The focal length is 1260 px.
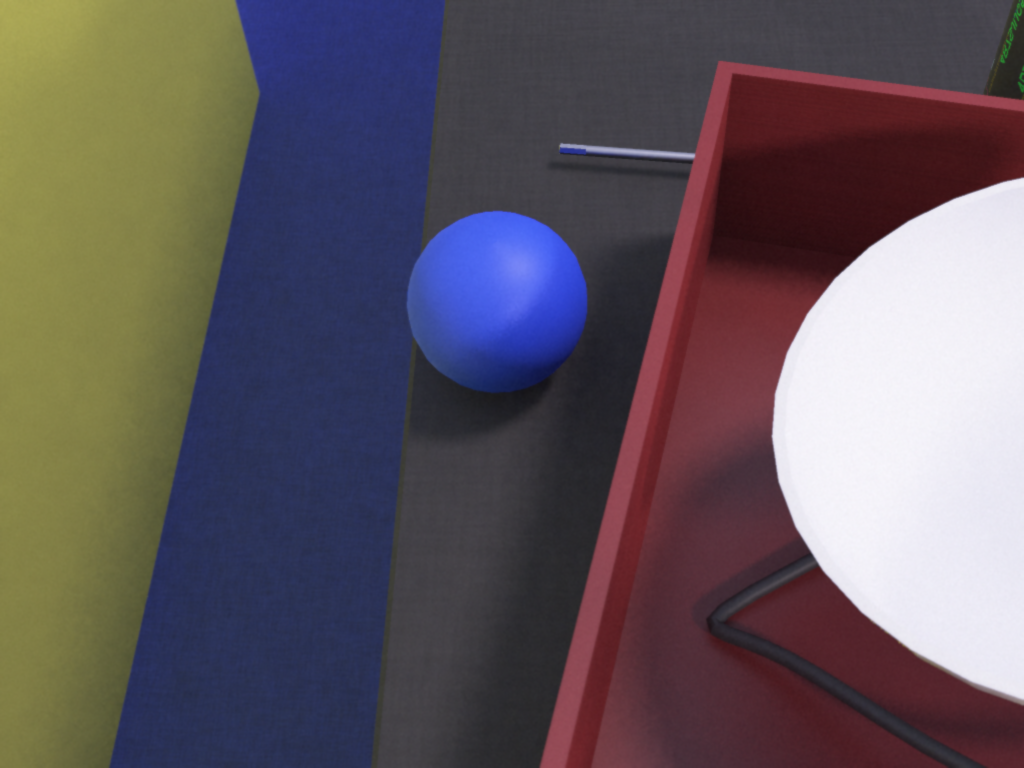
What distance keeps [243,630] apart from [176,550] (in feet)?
0.38

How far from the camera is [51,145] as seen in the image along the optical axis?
38.15 inches

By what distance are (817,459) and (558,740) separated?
0.10 meters

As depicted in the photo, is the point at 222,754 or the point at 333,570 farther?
the point at 333,570

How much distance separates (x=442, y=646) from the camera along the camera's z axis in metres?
0.36

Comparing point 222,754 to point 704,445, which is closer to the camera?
point 704,445

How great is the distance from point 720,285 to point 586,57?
134mm

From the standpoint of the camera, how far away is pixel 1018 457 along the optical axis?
32.1 cm

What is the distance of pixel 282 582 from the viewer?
1182mm

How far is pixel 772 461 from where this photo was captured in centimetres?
38.6

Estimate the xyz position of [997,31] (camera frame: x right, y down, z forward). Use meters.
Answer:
(0.196, -0.143, 0.508)

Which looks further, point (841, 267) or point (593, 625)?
point (841, 267)

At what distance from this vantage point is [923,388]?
1.103ft

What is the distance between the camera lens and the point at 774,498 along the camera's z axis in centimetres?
37.9

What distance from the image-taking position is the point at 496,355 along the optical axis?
1.228 ft

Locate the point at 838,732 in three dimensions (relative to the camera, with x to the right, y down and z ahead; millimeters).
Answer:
(87, 93, 335)

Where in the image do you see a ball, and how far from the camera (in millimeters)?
(497, 302), 368 millimeters

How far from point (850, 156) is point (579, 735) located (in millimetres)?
214
